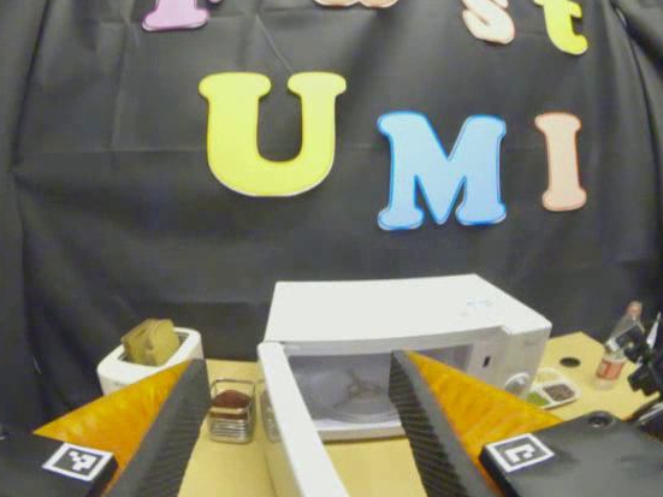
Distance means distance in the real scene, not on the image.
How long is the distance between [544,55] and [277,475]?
4.456 ft

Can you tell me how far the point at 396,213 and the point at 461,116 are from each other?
34.2cm

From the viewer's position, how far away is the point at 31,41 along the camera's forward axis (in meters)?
0.62

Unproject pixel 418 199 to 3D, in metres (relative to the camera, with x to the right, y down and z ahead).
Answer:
(0.210, -0.129, 0.901)

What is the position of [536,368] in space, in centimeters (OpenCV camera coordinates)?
(33.2, 23.4, 53.6)

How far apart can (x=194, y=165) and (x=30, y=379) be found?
0.77 meters

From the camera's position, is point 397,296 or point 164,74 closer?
point 397,296

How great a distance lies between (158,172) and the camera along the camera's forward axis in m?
0.78

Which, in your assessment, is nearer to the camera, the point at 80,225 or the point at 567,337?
the point at 80,225

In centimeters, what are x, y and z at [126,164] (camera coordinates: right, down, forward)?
(-46.3, -20.4, 76.2)

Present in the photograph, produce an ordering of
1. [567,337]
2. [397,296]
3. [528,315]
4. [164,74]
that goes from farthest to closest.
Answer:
[567,337]
[164,74]
[397,296]
[528,315]

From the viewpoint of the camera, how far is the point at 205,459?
53.2 cm

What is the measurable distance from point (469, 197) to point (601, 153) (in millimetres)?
551

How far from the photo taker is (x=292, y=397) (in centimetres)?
38.8

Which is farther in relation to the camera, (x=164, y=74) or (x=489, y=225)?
(x=489, y=225)

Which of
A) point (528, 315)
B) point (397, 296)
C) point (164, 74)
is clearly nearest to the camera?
point (528, 315)

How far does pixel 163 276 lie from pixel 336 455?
1.875 feet

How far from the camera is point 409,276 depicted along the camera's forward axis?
36.41 inches

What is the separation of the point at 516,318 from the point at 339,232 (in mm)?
464

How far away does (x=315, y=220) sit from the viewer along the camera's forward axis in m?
0.86

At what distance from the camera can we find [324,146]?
0.85 m

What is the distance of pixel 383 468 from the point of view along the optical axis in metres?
0.54

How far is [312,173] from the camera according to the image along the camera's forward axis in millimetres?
851
